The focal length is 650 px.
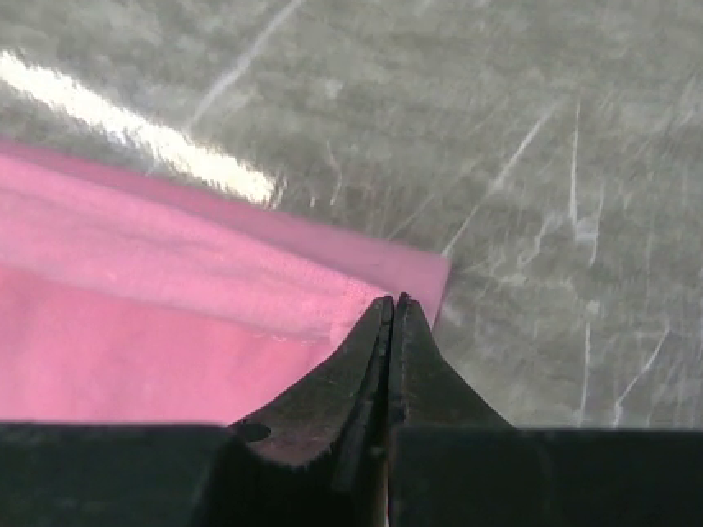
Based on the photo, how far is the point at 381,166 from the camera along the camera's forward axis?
26.5cm

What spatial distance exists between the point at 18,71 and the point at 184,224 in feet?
0.33

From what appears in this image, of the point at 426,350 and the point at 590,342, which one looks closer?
the point at 426,350

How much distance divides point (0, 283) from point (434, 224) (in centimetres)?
17.7

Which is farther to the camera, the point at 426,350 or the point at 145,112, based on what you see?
the point at 145,112

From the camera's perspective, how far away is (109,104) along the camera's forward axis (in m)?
0.28

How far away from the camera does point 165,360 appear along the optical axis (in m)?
0.27

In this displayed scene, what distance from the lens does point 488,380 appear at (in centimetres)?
26.1

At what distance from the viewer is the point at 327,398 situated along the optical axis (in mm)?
91

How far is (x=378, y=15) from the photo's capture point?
26.4 centimetres

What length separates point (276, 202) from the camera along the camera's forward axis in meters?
0.27

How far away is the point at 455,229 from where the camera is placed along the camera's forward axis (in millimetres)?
262

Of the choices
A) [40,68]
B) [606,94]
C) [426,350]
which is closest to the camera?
[426,350]

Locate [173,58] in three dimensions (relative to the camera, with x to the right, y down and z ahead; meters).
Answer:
(-0.074, -0.086, 0.273)

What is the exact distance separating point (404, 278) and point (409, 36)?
3.93 inches

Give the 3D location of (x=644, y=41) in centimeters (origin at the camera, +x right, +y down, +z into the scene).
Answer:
(12.1, -9.2, 25.3)

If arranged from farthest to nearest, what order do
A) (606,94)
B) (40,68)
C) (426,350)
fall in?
(40,68), (606,94), (426,350)

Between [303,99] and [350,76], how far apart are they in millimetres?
22

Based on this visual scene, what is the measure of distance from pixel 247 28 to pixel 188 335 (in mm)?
128

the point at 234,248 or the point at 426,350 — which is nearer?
the point at 426,350

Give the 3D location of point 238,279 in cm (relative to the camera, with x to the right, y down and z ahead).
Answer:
(-4.3, 0.6, 25.9)

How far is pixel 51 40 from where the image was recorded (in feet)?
0.91

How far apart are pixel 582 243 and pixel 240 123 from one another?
0.489 feet
